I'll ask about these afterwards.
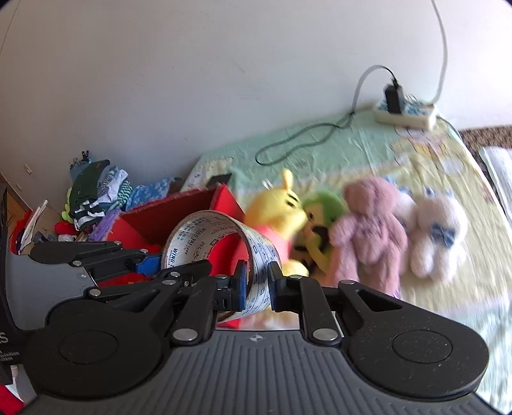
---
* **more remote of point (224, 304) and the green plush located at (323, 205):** The green plush located at (323, 205).
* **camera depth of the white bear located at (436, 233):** 25 cm.
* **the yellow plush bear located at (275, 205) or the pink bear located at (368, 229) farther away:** The yellow plush bear.
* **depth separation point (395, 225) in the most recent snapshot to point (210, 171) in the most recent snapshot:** 46 cm.
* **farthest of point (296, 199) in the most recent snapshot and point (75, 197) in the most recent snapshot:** Point (75, 197) in the most recent snapshot.
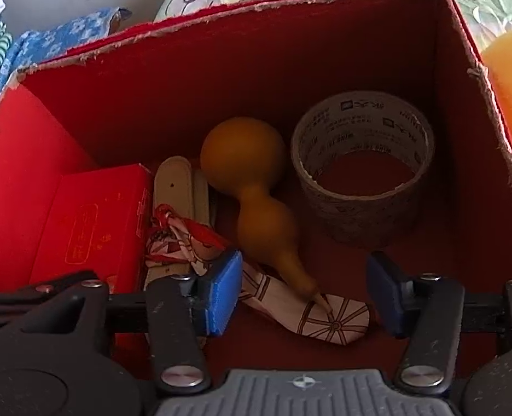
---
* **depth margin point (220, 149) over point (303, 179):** 4 cm.
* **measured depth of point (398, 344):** 22 cm.
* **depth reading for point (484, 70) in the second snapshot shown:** 14 cm.
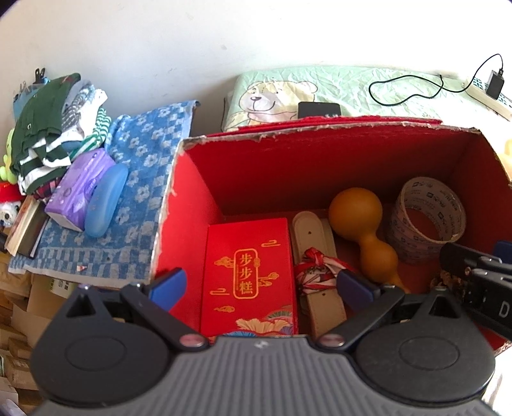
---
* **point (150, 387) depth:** 4 cm.
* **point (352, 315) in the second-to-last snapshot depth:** 23 cm.
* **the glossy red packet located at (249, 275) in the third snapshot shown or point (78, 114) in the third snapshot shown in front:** The glossy red packet located at (249, 275) in the third snapshot shown.
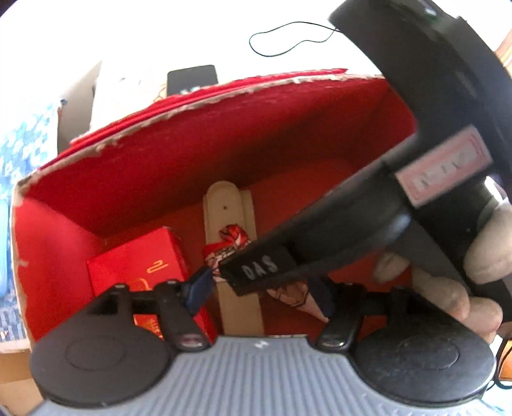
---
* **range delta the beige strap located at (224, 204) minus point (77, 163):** 9 cm.
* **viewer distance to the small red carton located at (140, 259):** 16 cm.
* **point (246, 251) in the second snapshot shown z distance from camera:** 25 cm.
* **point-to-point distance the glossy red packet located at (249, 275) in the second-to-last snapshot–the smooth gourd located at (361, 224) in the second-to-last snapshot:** 12 cm.
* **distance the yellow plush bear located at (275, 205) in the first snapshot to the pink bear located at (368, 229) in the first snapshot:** 13 cm.
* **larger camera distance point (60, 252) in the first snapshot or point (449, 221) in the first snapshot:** Point (449, 221) in the first snapshot.
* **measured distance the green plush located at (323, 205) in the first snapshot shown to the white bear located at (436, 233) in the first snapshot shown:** 17 cm.
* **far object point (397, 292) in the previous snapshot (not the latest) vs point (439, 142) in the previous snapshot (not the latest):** Point (439, 142) in the previous snapshot (not the latest).
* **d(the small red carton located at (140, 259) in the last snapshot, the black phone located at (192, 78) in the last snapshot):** 25 cm.
